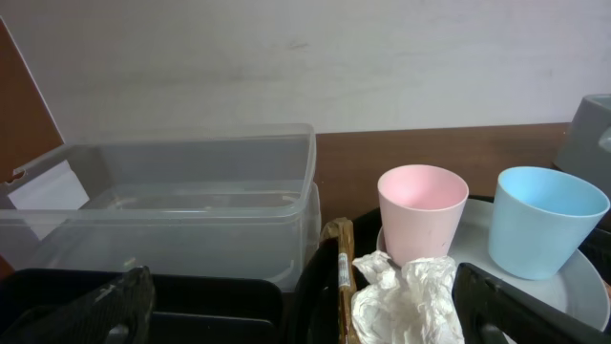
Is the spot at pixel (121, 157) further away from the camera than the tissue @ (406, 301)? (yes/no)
Yes
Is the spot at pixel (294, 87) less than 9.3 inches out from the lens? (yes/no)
No
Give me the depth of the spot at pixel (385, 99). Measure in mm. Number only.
587
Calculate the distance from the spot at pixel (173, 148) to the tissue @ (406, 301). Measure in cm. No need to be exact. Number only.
35
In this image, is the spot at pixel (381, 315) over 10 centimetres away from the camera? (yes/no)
Yes
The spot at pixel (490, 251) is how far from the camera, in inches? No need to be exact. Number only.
12
